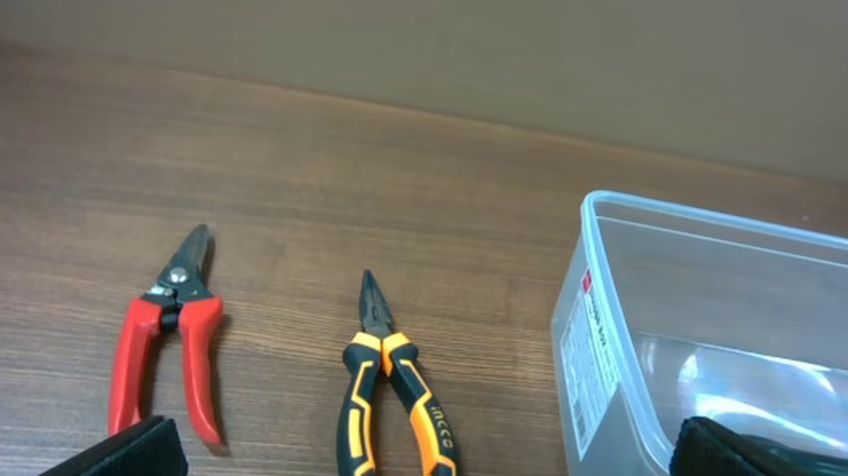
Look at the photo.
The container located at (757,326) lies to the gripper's right.
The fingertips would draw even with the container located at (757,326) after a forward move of 223 mm.
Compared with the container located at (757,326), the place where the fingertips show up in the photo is lower.
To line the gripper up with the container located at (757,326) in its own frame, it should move 220 mm to the right and 123 mm down.
